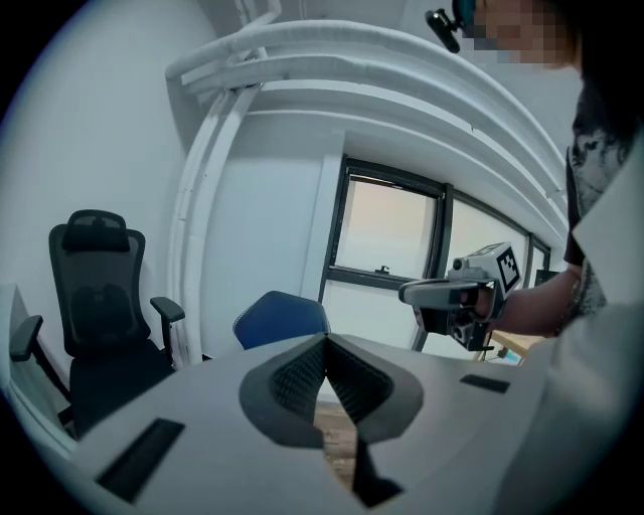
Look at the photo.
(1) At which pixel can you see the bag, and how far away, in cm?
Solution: I don't see any bag in this image.
